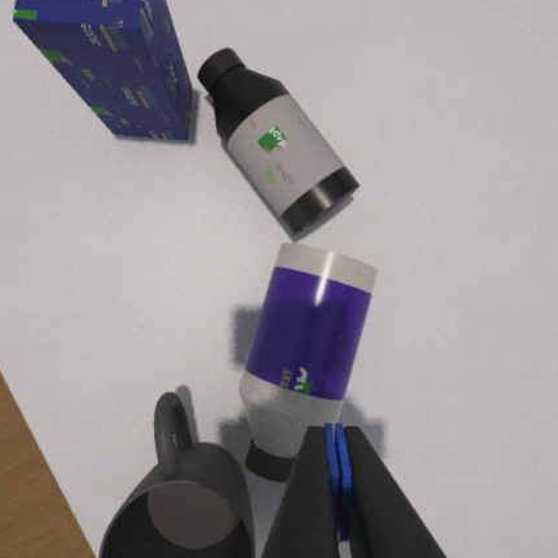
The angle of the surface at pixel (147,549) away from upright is 6°.
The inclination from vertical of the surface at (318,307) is 86°.
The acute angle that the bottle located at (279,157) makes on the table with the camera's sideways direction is 53°.
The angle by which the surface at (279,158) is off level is 22°.
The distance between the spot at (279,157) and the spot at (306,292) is 0.08 m.
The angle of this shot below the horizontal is 86°.
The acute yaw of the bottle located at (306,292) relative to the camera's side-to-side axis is 74°.
